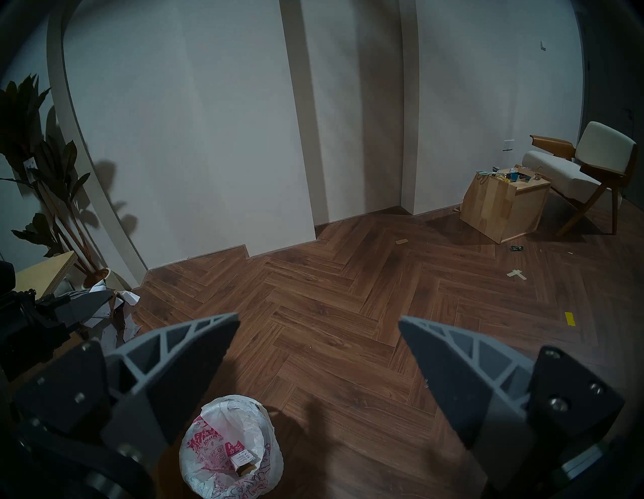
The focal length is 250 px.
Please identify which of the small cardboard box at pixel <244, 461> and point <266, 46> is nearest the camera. the small cardboard box at pixel <244, 461>
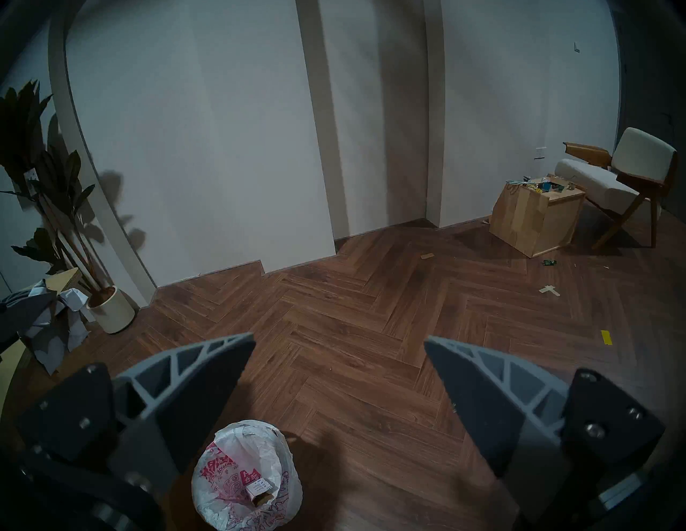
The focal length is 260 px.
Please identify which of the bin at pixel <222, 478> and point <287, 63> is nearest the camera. the bin at pixel <222, 478>
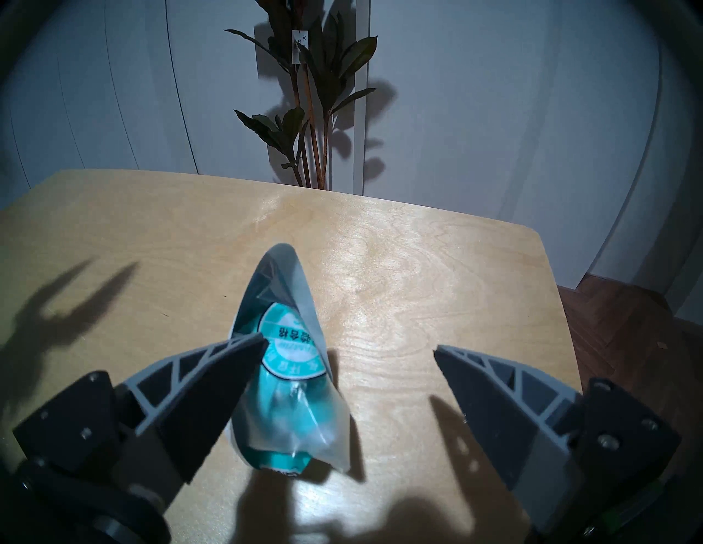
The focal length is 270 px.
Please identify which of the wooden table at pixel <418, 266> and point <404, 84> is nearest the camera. the wooden table at pixel <418, 266>
